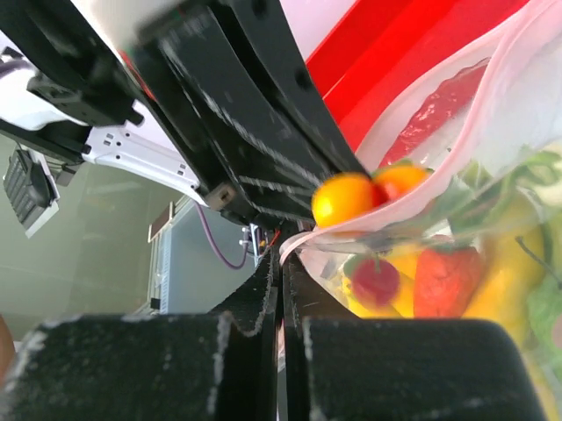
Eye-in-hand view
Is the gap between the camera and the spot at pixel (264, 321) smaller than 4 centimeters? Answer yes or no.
no
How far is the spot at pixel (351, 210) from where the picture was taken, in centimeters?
13.9 centimeters
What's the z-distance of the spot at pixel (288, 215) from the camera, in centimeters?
18.8 centimeters
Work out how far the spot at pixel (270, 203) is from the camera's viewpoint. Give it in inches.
7.6 inches
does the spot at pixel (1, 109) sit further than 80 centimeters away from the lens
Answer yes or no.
no
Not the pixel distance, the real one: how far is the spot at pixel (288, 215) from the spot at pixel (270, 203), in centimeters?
1.3 centimeters
